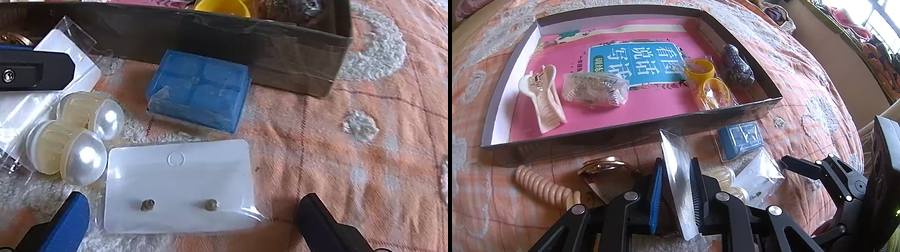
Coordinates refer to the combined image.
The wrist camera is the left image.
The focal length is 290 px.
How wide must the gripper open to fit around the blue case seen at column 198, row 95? 4.3 cm
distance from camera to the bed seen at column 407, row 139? 11.8 cm
